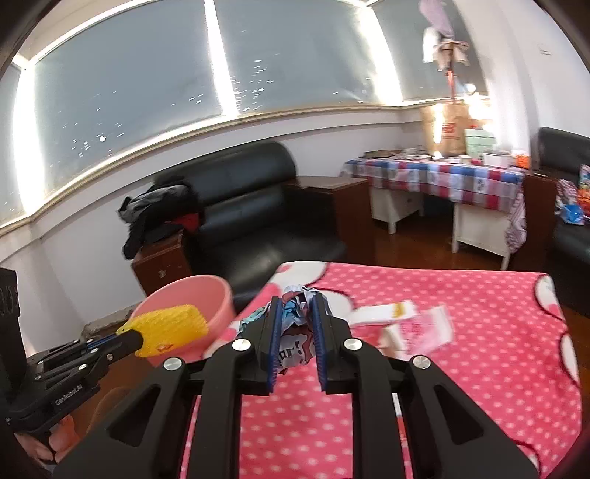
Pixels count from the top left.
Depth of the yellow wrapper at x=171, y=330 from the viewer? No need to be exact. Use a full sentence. The distance from the camera to the yellow wrapper at x=171, y=330 is 6 in.
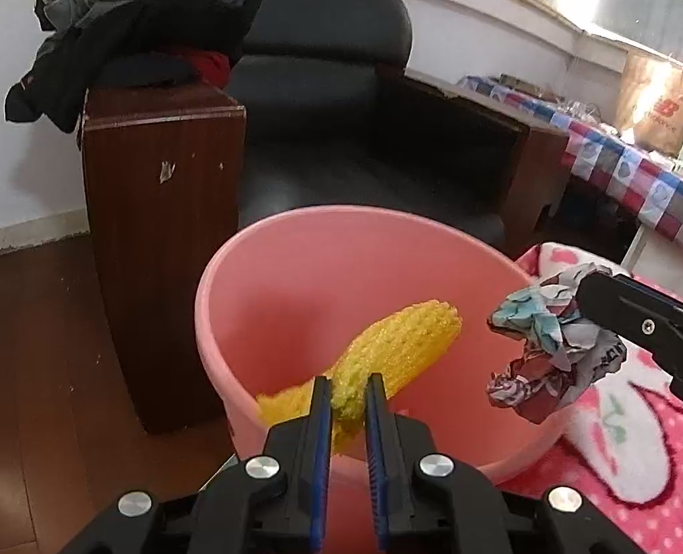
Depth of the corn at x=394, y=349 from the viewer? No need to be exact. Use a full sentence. The distance from the camera to the corn at x=394, y=349 is 5 in.
